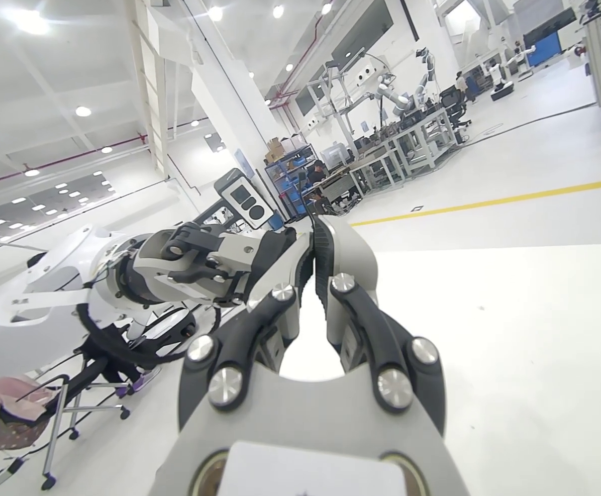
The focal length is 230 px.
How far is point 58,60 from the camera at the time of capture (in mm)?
4115

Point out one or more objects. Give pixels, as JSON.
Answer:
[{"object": "zip tie", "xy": [302, 193]}]

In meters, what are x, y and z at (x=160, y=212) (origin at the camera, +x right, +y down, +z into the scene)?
(-4.161, -1.098, 6.866)

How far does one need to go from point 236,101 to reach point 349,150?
246.1 cm

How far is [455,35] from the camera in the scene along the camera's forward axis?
484.8 centimetres

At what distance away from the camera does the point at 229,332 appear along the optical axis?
75 mm

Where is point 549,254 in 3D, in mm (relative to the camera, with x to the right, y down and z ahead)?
(437, 10, 368)

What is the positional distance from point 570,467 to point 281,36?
8049 millimetres

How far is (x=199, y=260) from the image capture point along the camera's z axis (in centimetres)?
16.3

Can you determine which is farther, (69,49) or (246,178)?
(69,49)

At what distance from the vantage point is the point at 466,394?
11.26 inches

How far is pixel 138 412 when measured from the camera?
1.996 meters

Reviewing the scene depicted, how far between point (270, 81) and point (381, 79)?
4474mm

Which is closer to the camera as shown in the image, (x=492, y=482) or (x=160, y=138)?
(x=492, y=482)

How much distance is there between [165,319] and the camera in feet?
9.265

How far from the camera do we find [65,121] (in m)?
5.277

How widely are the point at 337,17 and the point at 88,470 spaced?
879.7 cm

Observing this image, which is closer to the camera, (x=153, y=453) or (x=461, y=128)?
(x=153, y=453)
